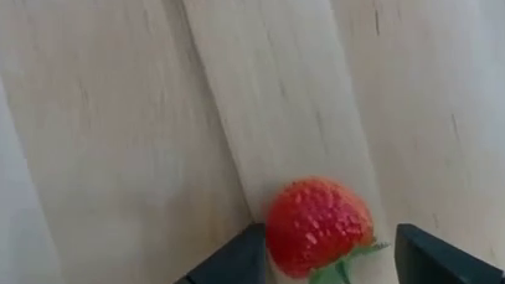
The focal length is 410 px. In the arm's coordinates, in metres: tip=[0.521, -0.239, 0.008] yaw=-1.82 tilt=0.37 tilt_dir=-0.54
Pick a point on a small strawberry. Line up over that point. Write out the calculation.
Small strawberry: at (320, 227)
Where the gripper would land: (343, 239)
Error right in the image ≈ -0.007 m
Error up in the image ≈ 0.004 m
Image right, in the arm's axes = (cos(yaw), sin(yaw)) = (cos(-1.82), sin(-1.82)) = (-0.247, -0.969)
Image up, in the arm's axes = (-sin(yaw), cos(yaw)) = (0.969, -0.247)
Move = error right × image right + error up × image up = -0.007 × (-0.247, -0.969) + 0.004 × (0.969, -0.247) = (0.006, 0.006) m
Target = tip + move = (0.521, -0.239) + (0.006, 0.006) = (0.527, -0.233) m
Distance to move = √(0.006² + 0.006²) = 0.008 m
Lined up before moving (within 0.02 m)? 0.008 < 0.02, so yes
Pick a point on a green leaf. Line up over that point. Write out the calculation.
Green leaf: at (325, 279)
Where the gripper would land: (343, 239)
Error right in the image ≈ -0.004 m
Error up in the image ≈ -0.011 m
Image right, in the arm's axes = (cos(yaw), sin(yaw)) = (cos(-1.82), sin(-1.82)) = (-0.247, -0.969)
Image up, in the arm's axes = (-sin(yaw), cos(yaw)) = (0.969, -0.247)
Move = error right × image right + error up × image up = -0.004 × (-0.247, -0.969) + (-0.011) × (0.969, -0.247) = (-0.010, 0.007) m
Target = tip + move = (0.521, -0.239) + (-0.010, 0.007) = (0.511, -0.232) m
Distance to move = √((-0.010)² + 0.007²) = 0.012 m
Lined up before moving (within 0.02 m)? 0.012 < 0.02, so yes
